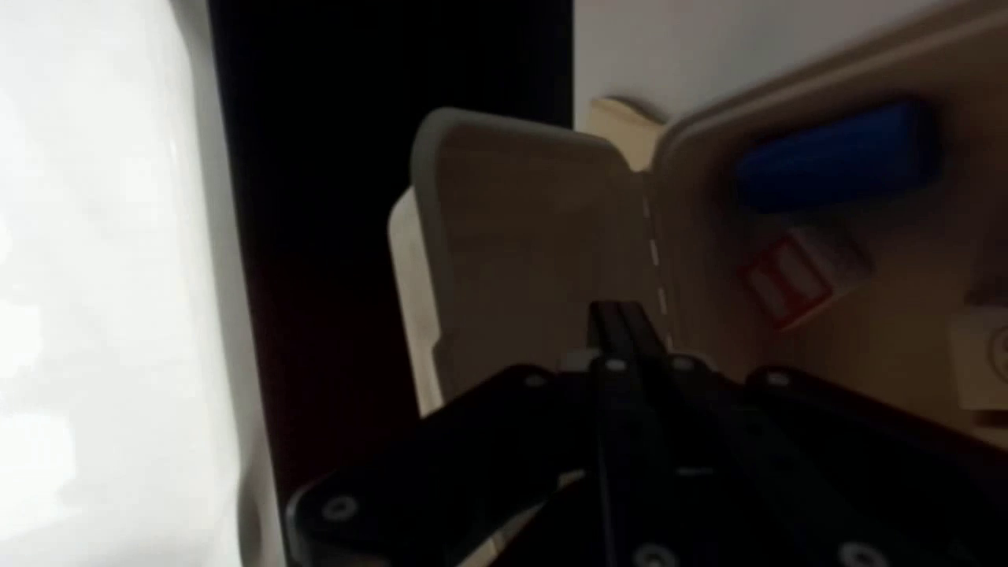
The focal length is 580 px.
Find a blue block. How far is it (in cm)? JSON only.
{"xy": [866, 156], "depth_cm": 20.9}
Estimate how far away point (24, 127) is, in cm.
66.3
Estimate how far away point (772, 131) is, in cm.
24.3
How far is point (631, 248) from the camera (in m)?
0.258
